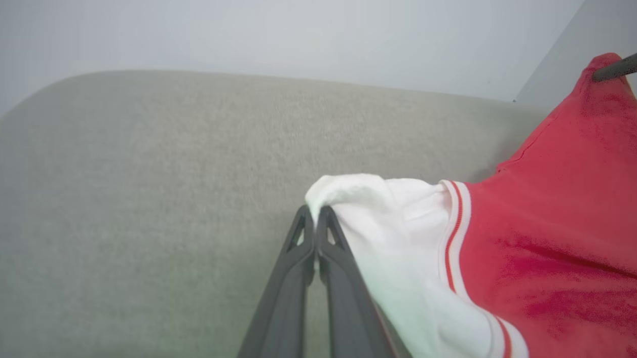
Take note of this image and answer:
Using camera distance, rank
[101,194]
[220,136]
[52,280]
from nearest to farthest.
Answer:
[52,280], [101,194], [220,136]

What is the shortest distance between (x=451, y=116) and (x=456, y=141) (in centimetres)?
5.5

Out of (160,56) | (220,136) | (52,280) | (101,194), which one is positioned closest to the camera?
(52,280)

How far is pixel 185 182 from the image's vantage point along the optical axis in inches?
7.54

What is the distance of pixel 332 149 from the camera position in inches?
9.20

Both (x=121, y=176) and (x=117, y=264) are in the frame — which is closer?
(x=117, y=264)

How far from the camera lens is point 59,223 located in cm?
16.2

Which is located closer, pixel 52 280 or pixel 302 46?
pixel 52 280

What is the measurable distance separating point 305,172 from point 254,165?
0.044 metres

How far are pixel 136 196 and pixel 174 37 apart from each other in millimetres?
411

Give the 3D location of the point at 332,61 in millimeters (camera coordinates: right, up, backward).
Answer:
(29, 249, -516)

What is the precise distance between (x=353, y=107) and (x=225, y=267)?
0.219 m

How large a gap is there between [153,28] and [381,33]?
427 mm

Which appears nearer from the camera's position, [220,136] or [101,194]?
[101,194]

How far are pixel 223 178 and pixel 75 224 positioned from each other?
3.96 inches

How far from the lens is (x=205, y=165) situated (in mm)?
205

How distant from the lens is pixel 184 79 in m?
0.302

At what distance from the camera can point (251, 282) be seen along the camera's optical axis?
0.502 ft

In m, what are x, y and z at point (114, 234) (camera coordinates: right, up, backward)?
(-0.134, -0.036, -0.160)

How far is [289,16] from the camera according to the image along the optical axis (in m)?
0.444

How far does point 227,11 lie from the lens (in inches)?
16.82

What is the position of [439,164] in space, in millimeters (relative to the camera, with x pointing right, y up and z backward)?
(115, 14, -237)

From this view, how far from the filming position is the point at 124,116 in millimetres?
240
